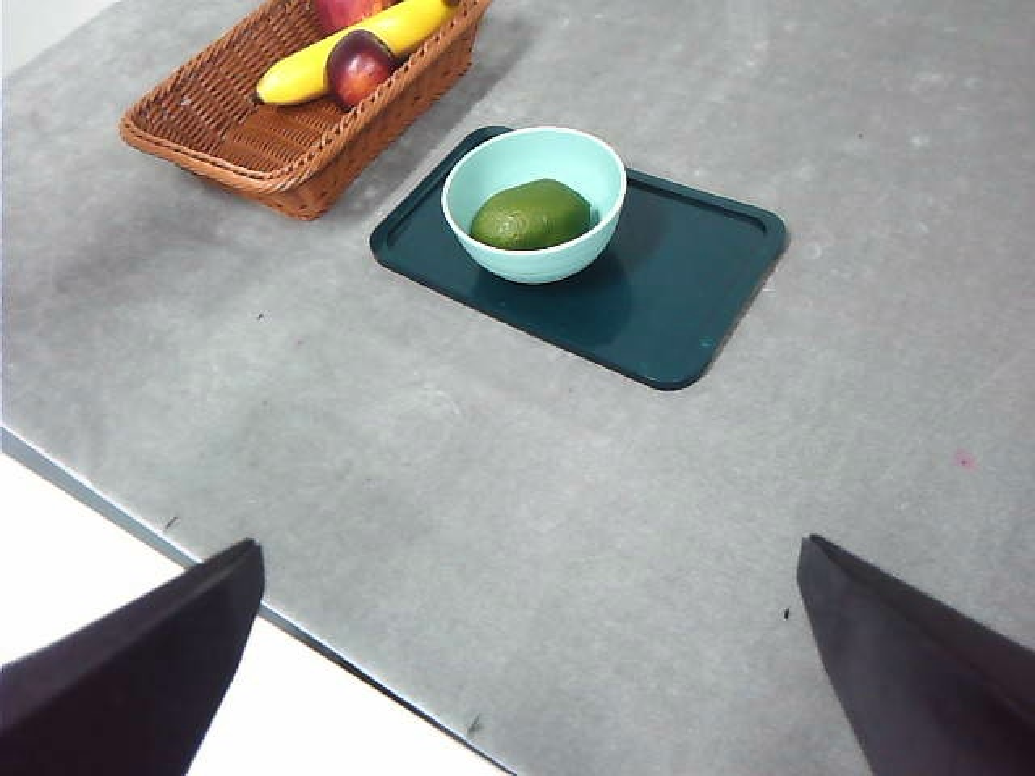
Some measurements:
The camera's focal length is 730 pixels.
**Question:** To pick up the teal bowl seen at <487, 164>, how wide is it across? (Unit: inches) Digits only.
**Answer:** 4.7

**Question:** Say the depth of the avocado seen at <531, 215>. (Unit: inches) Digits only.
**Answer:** 18.4

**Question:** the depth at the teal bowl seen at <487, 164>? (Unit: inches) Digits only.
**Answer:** 19.8

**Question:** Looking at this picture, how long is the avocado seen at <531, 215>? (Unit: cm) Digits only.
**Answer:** 7.9

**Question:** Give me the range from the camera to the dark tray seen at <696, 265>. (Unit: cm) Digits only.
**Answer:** 49.3

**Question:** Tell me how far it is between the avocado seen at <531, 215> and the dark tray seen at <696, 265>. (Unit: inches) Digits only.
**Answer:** 4.6

